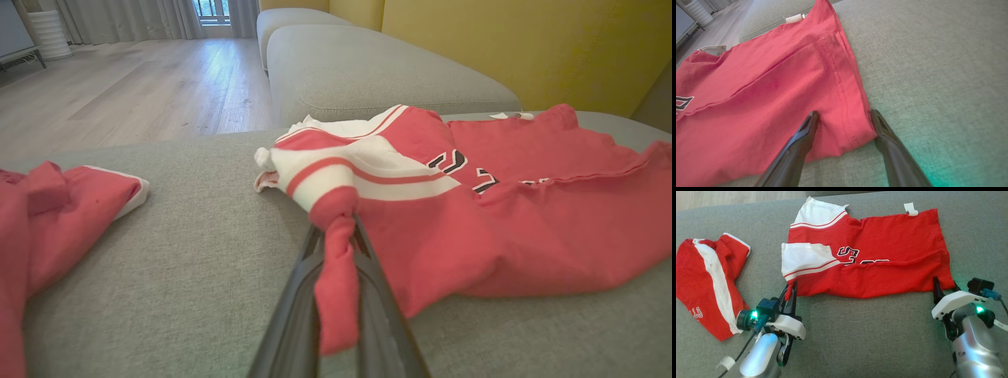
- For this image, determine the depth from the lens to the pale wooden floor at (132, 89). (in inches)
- approx. 59.1 in
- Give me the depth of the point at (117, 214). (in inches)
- approx. 6.7 in
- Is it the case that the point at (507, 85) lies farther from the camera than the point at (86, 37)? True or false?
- false
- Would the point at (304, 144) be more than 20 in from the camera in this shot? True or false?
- false
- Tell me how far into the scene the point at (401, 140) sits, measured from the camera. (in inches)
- approx. 9.6 in
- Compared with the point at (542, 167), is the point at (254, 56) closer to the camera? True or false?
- false
